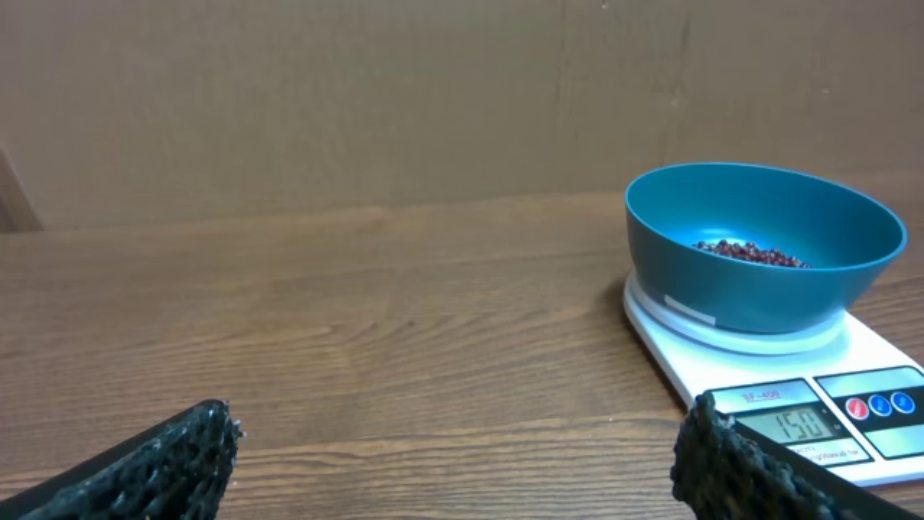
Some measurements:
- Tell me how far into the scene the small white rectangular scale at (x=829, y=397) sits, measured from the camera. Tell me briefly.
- Somewhere near 28.1 cm.
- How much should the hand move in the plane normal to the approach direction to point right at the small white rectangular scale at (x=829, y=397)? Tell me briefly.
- You'd move 22.2 cm to the right and 12.6 cm down.
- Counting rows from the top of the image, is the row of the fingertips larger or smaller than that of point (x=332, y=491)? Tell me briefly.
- The row number is smaller for the fingertips.
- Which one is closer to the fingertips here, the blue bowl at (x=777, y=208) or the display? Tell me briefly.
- The display, it's closer.
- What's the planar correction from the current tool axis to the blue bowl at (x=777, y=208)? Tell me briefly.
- Shift 25.5 cm to the right and 5.6 cm down.
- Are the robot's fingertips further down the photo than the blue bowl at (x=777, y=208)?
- Yes.
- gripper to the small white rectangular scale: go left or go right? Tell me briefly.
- Looks like right.
